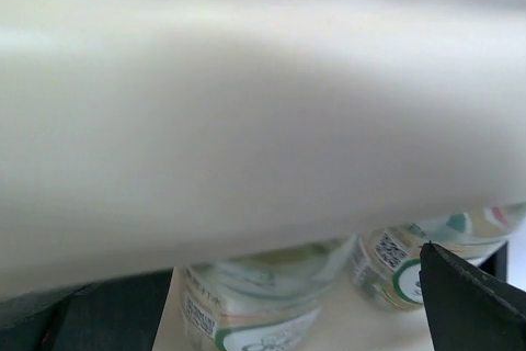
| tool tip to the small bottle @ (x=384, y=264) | 8.1 cm. |
